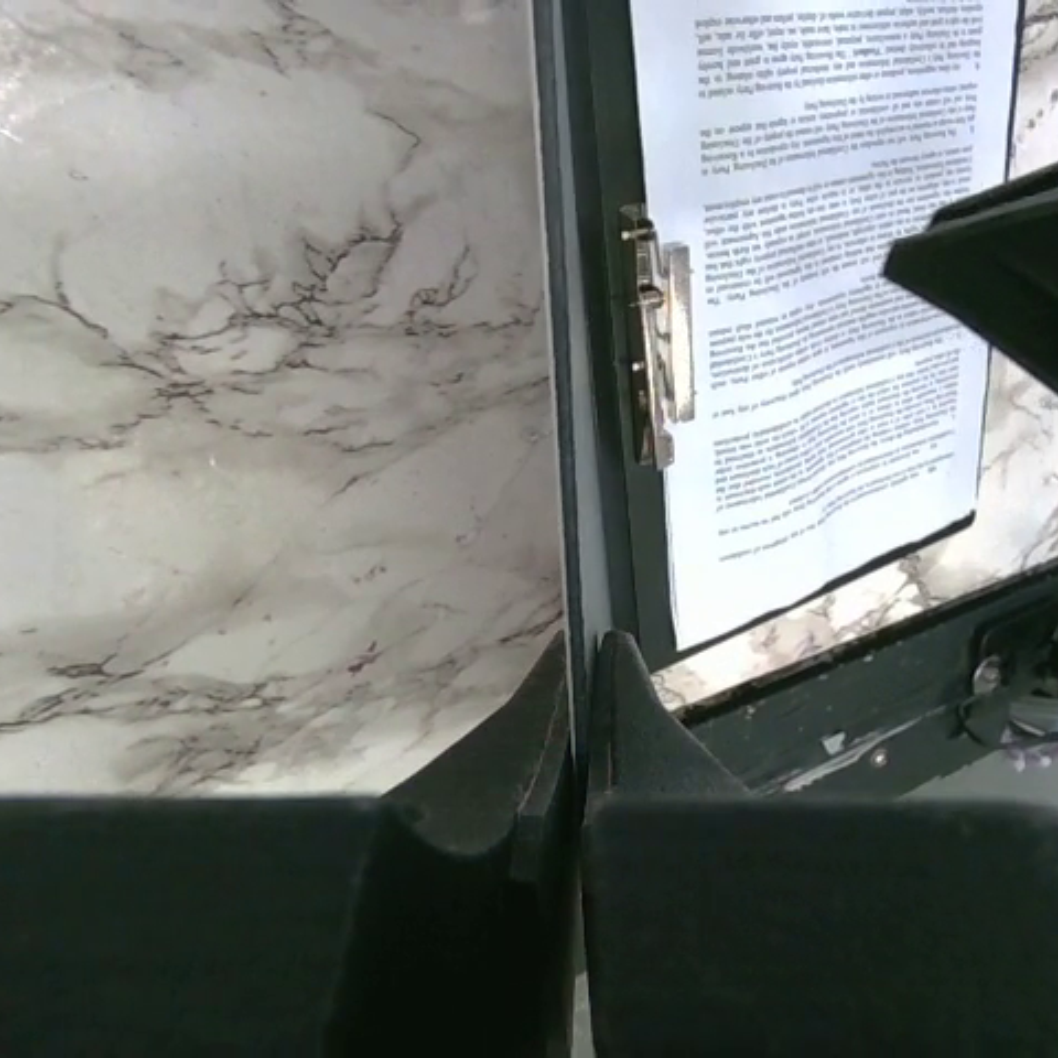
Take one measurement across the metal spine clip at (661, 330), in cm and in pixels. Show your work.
True size ≈ 9.2 cm
Endpoints: (654, 224), (670, 464)
Size in pixels = √((670 − 654)² + (464 − 224)²) = 241 px
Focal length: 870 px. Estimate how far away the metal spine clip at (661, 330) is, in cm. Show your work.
Distance = focal length × true size ÷ size in pixels = 870 × 9.2 ÷ 241 = 33.2 cm
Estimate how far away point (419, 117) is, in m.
0.26
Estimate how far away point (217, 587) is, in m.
0.28
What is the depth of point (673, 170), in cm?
31.2
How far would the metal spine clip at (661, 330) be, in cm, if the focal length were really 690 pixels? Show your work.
Distance = focal length × true size ÷ size in pixels = 690 × 9.2 ÷ 241 = 26.3 cm
